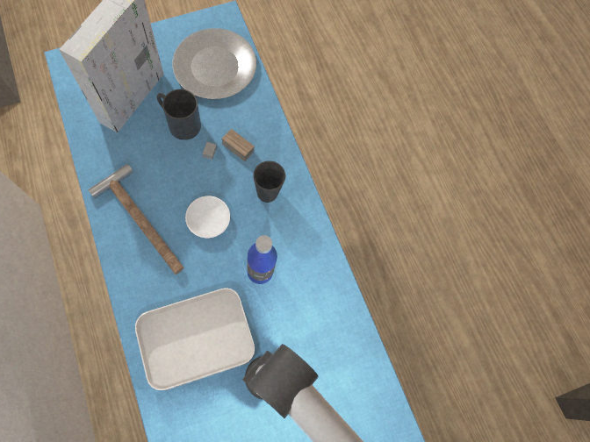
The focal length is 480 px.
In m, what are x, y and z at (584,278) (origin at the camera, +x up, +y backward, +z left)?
(-0.240, -2.118, -1.198)

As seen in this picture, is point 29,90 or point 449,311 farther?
point 29,90

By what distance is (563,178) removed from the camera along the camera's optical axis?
226.2 centimetres

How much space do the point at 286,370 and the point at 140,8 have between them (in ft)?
2.640

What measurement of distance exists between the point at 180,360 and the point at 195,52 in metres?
0.783

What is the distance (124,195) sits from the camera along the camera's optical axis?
1097 mm

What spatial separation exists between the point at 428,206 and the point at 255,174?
1273mm

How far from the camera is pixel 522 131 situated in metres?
2.323

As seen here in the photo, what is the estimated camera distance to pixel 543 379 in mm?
1966

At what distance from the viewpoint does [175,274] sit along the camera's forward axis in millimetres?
1062

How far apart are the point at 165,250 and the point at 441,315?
4.342 ft

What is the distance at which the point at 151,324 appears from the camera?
1033 mm

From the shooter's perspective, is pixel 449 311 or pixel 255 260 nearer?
pixel 255 260

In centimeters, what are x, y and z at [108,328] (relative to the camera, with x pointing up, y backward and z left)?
(-42.4, -185.3, 73.4)

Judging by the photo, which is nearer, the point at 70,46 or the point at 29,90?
the point at 70,46

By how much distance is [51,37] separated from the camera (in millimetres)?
2251

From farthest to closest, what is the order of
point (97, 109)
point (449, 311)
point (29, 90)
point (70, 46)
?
point (29, 90)
point (449, 311)
point (97, 109)
point (70, 46)

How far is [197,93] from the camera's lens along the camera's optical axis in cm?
121.0

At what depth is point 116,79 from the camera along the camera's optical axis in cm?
104.8

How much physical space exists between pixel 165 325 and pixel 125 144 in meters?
0.459

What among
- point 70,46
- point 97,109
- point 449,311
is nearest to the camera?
point 70,46

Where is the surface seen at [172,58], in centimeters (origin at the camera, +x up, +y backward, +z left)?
(43.0, -125.7, 32.3)

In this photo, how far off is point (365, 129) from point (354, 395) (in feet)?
4.799
